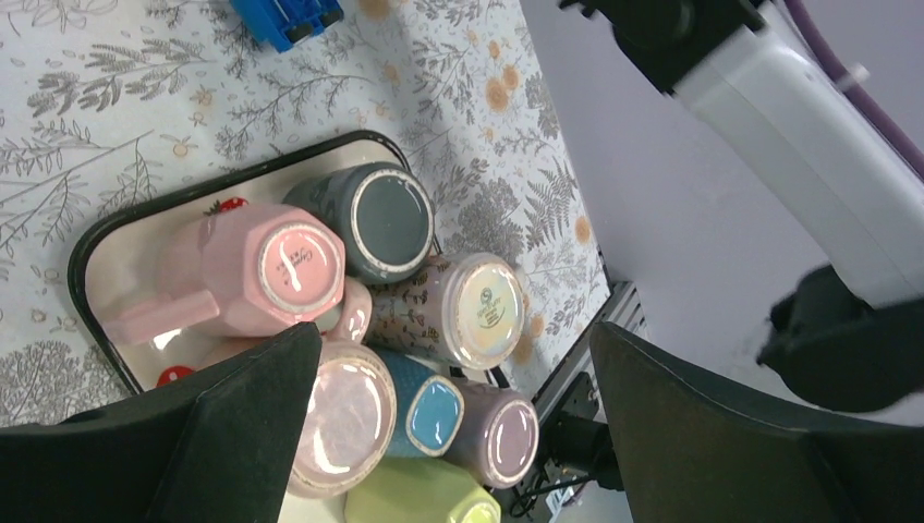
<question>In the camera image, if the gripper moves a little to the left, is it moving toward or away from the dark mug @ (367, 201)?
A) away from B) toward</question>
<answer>B</answer>
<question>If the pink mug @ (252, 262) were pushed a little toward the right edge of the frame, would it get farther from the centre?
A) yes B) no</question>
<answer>B</answer>
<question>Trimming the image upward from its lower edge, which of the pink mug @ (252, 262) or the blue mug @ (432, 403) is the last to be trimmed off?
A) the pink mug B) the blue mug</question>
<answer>A</answer>
